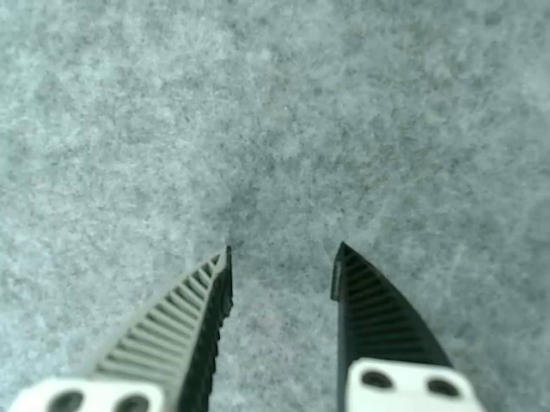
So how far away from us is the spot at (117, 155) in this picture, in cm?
12.4 centimeters.

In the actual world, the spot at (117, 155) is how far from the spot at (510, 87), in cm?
12.6 centimeters.

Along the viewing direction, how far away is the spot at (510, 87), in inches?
4.8 inches.

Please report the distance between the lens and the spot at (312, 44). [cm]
12.0 centimeters.

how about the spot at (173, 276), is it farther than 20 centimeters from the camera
No.

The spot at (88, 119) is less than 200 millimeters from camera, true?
Yes.

